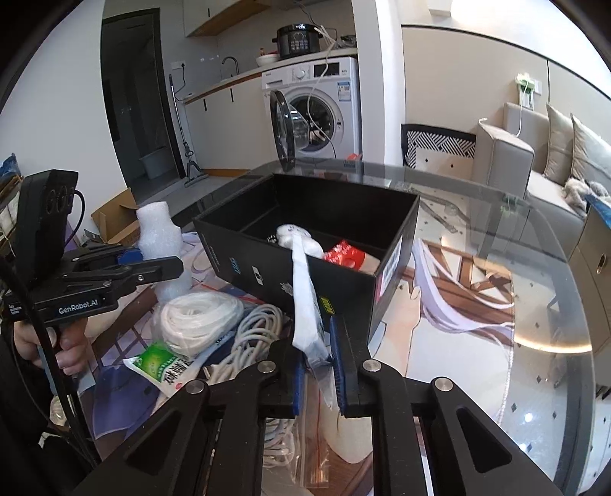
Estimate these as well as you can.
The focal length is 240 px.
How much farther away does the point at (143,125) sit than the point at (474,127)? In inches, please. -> 23.8 inches
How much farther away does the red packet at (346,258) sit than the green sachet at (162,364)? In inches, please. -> 3.1 inches
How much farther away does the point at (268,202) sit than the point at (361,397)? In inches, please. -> 8.2 inches
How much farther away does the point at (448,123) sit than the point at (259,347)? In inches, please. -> 41.1 inches
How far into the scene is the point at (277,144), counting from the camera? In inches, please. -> 50.4 inches
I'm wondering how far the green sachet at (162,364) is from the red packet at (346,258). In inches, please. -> 6.8 inches
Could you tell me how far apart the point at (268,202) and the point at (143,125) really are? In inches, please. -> 107.8 inches
